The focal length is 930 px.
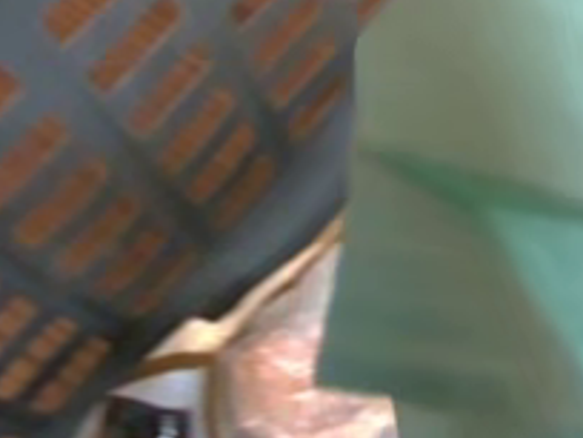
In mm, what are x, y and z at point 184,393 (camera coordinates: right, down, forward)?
(-30, 52, 289)

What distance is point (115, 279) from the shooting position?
272 millimetres

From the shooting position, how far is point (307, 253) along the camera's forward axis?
31.0 cm

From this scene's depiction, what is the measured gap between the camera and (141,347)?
0.984 feet

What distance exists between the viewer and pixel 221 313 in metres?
0.305

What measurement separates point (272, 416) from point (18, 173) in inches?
4.38

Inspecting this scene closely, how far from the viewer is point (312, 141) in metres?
0.310

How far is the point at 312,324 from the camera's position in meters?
0.290

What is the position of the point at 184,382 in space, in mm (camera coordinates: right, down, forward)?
(-31, 49, 291)

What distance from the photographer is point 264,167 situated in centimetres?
29.4

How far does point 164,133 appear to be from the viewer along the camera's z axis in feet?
0.793

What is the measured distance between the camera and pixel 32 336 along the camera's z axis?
257 millimetres

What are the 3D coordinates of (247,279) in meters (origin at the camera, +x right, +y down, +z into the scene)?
(-0.013, 0.019, 0.308)
